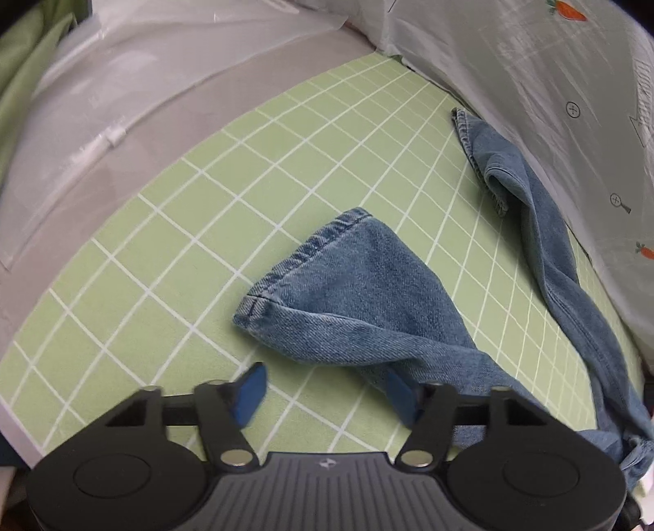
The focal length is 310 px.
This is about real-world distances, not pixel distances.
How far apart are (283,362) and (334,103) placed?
265mm

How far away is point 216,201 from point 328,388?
143 millimetres

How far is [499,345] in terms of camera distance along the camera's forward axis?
25.5cm

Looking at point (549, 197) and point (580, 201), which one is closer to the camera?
point (549, 197)

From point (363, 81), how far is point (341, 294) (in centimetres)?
30.9

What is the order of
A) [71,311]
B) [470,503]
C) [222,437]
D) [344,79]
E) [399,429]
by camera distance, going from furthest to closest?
[344,79]
[399,429]
[71,311]
[222,437]
[470,503]

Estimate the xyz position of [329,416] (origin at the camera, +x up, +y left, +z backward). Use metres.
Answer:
(-0.072, -0.002, -0.176)

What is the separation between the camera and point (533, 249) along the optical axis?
12.07 inches

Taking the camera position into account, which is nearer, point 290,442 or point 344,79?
point 290,442

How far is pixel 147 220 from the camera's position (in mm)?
169

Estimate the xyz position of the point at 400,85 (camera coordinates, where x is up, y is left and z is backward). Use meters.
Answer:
(0.307, -0.107, -0.351)

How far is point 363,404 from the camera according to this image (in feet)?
0.61

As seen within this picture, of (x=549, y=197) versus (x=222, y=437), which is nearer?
(x=222, y=437)

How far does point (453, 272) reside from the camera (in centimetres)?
25.7

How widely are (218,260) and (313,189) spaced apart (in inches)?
3.74

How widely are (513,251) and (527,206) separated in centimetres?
5.9

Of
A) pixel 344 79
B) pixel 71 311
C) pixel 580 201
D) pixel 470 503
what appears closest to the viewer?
pixel 470 503

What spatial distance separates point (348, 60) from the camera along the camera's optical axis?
0.33 metres

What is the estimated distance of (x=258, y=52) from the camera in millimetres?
264

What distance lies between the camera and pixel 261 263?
191 millimetres

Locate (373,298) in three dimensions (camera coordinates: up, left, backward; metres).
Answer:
(0.000, -0.030, -0.194)

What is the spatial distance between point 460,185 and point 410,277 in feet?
0.62

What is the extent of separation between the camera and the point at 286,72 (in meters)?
0.27
